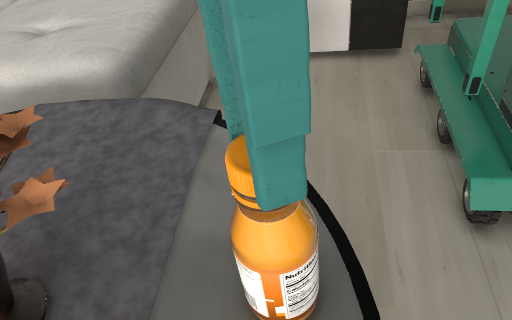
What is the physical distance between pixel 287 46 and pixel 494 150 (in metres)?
0.885

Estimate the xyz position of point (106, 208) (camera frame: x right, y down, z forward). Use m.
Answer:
(-0.157, 0.051, 0.392)

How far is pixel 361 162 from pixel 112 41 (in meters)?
0.711

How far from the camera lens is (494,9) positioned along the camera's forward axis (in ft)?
2.404

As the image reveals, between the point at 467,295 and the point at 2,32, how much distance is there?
119.8 cm

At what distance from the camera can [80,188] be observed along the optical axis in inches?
16.54

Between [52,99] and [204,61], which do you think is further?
[204,61]

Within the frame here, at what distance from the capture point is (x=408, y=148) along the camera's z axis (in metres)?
1.081

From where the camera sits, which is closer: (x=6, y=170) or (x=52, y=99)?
(x=6, y=170)

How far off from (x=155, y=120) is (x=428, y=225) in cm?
69.5

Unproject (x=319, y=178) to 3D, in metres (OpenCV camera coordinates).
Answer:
(0.176, 0.051, 1.035)

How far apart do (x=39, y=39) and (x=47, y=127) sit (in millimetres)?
432

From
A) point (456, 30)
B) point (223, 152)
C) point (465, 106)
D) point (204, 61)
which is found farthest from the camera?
point (204, 61)

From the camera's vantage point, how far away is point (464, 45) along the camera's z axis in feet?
3.481

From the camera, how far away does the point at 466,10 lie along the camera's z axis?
1673 mm

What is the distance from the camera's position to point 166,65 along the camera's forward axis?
3.368 feet

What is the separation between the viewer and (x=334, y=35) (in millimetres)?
1476

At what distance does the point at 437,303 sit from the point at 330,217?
54.4 centimetres

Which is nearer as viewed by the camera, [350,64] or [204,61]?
[204,61]

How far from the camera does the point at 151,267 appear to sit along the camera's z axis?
1.087 feet

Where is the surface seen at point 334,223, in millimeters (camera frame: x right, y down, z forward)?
(72, 59, 344)

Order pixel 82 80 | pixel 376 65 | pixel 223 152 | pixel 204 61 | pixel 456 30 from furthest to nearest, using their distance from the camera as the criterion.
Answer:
pixel 376 65 → pixel 204 61 → pixel 456 30 → pixel 82 80 → pixel 223 152

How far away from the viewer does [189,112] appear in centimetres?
49.9
